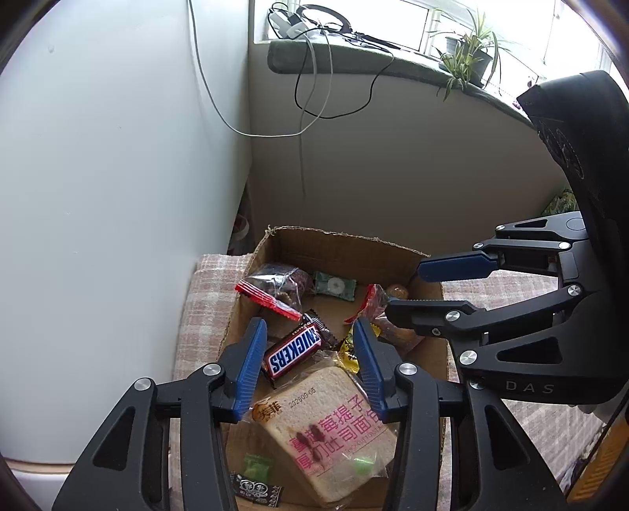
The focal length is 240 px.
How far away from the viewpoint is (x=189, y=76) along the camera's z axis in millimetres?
178

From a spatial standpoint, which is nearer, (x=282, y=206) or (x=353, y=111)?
(x=353, y=111)

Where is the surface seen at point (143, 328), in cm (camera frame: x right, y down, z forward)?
(-14.0, 5.7, 16.2)

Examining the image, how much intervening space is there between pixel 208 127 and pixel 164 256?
18.6 cm

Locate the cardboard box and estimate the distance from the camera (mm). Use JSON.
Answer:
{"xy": [391, 249], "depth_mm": 220}

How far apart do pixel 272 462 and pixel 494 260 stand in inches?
8.87

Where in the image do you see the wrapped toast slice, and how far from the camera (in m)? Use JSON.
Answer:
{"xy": [330, 424], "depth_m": 0.146}

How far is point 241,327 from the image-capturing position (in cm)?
18.8

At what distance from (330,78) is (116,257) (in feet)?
1.626

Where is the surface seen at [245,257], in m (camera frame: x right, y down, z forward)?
(-0.074, -0.004, 0.275)

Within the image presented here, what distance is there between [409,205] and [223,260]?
1.987ft

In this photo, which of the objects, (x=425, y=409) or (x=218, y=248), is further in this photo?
(x=218, y=248)

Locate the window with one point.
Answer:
(354, 23)

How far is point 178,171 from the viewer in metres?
0.211

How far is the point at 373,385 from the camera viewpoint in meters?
0.077

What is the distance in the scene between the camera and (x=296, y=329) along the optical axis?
0.676 feet

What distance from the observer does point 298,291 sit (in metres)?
0.202

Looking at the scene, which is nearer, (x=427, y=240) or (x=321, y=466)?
(x=321, y=466)

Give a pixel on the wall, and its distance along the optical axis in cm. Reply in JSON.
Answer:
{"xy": [117, 157], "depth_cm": 11.5}

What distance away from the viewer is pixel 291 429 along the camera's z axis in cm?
14.5

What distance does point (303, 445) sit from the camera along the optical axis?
13.9 centimetres
